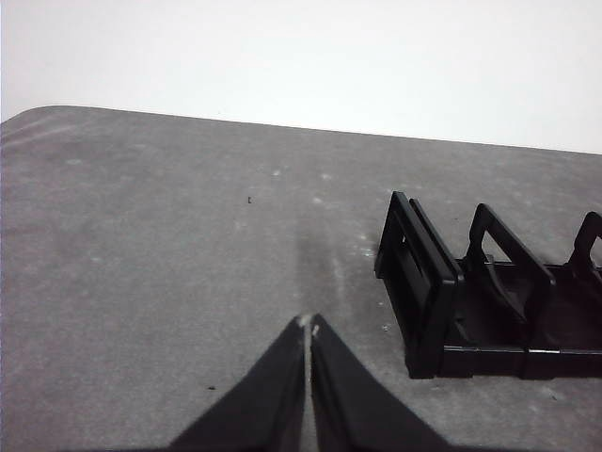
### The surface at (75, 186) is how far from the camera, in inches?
roughly 18.0 inches

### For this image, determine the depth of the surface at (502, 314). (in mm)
roughly 324 millimeters

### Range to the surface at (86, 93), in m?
roughly 0.689 meters

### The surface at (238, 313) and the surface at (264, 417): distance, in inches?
roughly 9.7 inches

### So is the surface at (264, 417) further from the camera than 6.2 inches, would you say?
no

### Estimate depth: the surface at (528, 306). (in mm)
roughly 280 millimeters

